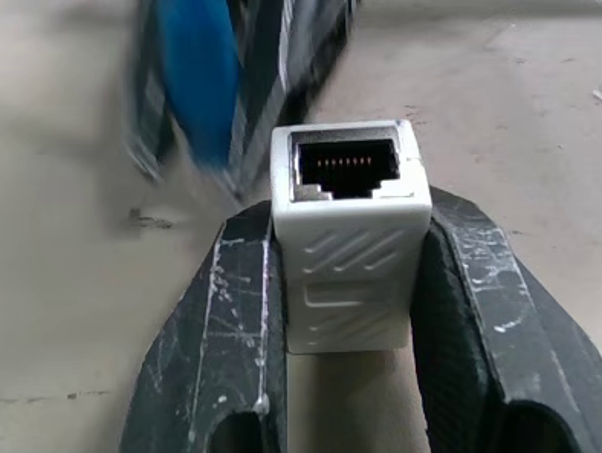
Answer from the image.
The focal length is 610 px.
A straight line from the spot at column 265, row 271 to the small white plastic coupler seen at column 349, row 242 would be 1.4 centimeters long.
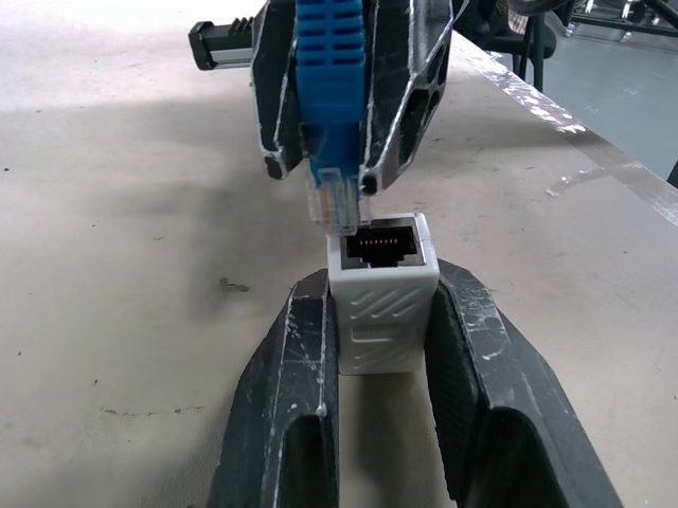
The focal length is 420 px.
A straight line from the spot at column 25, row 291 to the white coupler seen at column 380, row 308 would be 9.1 centimeters long.
